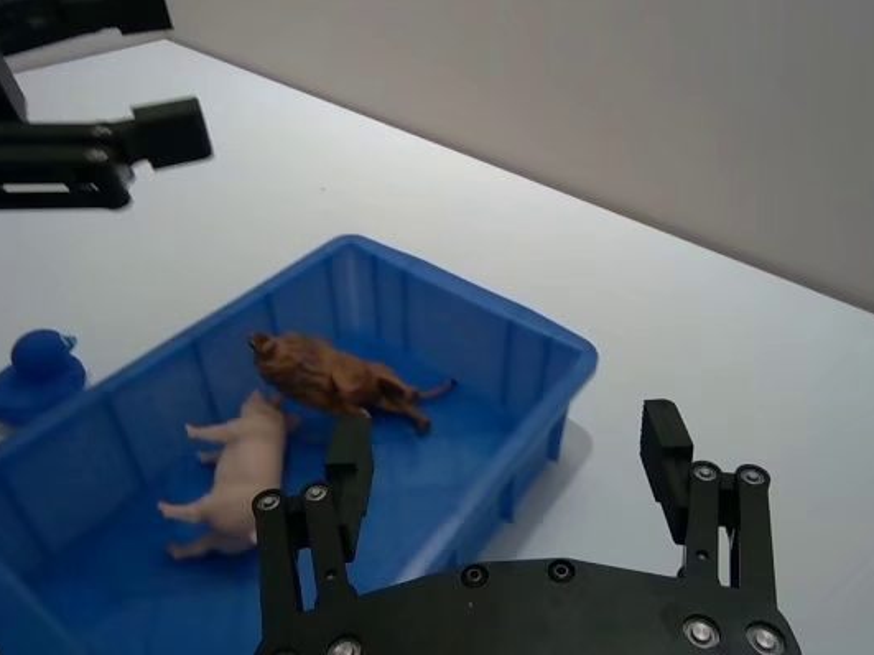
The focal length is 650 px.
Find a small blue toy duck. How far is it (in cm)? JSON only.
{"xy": [30, 374], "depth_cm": 35.2}
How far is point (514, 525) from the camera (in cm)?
32.5
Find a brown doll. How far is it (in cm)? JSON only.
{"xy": [334, 377], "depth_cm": 32.8}
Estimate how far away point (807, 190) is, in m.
0.481
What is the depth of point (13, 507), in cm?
27.0
